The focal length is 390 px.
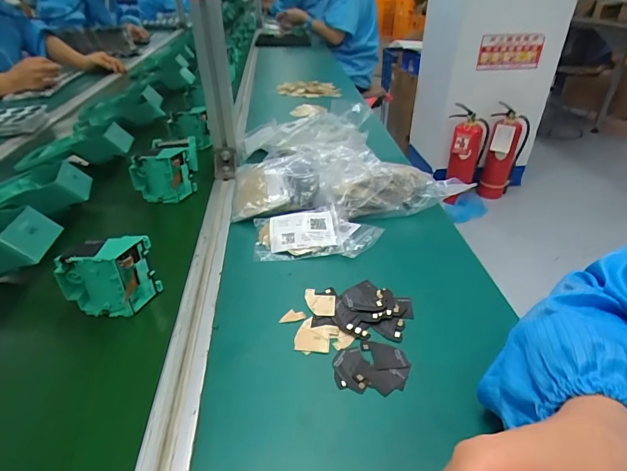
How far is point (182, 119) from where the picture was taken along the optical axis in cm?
71.4

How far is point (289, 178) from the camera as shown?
539mm

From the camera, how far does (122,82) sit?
4.237ft

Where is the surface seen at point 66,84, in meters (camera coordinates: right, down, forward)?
(-0.830, -0.509, 1.308)

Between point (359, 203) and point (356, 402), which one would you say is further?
point (359, 203)

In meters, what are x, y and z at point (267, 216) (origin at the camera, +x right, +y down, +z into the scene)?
(-0.060, -0.025, 0.514)

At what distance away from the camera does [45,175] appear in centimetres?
57.9

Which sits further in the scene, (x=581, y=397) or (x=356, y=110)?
(x=356, y=110)

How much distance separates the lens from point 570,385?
21.5cm

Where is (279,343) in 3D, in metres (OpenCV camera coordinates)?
(-0.031, 0.100, 0.360)

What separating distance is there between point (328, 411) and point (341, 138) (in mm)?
511

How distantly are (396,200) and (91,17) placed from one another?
1690 millimetres

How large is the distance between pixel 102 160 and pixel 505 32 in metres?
1.70

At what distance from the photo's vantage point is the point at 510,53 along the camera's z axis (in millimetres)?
1779

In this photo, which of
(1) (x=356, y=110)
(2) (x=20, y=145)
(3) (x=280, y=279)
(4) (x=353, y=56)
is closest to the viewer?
(3) (x=280, y=279)

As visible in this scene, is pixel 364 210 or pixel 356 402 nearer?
pixel 356 402

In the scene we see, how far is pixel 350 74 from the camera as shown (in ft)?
6.25

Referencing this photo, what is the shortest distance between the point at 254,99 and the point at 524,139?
154.9 cm

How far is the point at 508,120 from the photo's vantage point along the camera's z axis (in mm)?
1864

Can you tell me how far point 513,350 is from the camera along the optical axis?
26.3 cm

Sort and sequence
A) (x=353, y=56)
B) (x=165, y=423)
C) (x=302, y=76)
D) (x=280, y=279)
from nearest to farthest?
(x=165, y=423) < (x=280, y=279) < (x=353, y=56) < (x=302, y=76)

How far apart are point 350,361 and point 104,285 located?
0.24 metres

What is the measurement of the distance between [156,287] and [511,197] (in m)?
2.28
